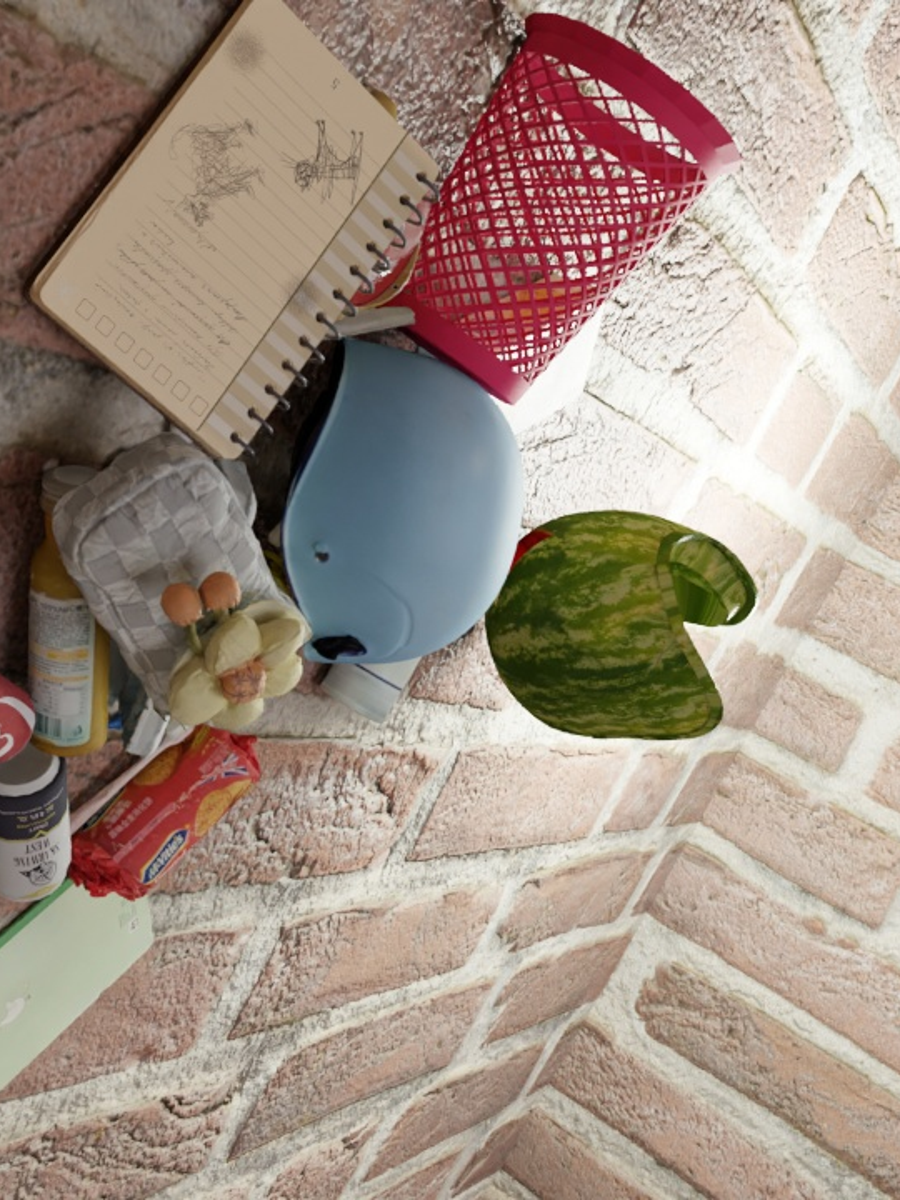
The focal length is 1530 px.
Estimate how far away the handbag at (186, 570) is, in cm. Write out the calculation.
Endpoints: (126, 450), (244, 735)
Real size ≈ 18.2 cm
Size in the image = √((244 - 126)² + (735 - 450)²) = 308 px
Depth = focal length × real size / size in the image = 1530 × 18.2 / 308 = 90.4 cm
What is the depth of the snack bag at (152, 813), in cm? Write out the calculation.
Endpoints: (251, 736), (92, 895)
Real size ≈ 17.3 cm
Size in the image = √((251 - 92)² + (895 - 736)²) = 225 px
Depth = focal length × real size / size in the image = 1530 × 17.3 / 225 = 117.6 cm
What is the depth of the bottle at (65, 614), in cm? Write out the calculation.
Endpoints: (69, 464), (69, 756)
Real size ≈ 18.4 cm
Size in the image = 756 - 464 = 292 px
Depth = focal length × real size / size in the image = 1530 × 18.4 / 292 = 96.4 cm
